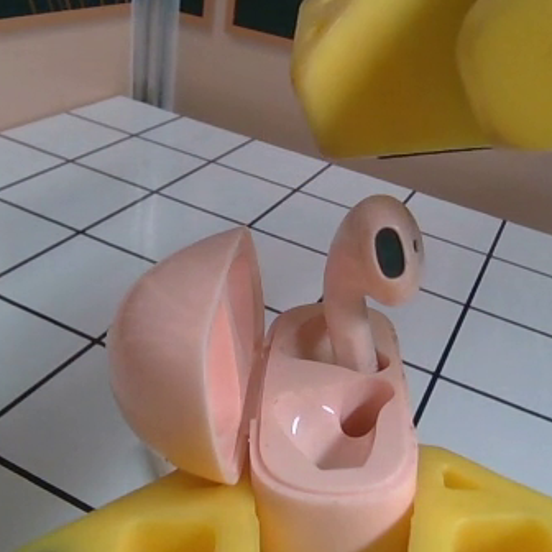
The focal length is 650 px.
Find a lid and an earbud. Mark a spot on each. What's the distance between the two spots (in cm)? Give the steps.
Lid: at (188, 329), depth ~ 7.4 cm
Earbud: at (377, 245), depth ~ 8.6 cm
Gap in the image plane ~ 2.5 cm
Depth gap = 8.6 - 7.4 = 1.2 cm
Total distance = sqrt(gap in the image plane**2 + depth gap**2) = sqrt(2.5**2 + 1.2**2) = 2.8 cm
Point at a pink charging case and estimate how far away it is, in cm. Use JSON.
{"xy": [220, 398], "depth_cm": 7.4}
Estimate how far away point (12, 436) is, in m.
0.34
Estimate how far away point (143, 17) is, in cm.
80.4
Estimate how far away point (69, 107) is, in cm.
75.1
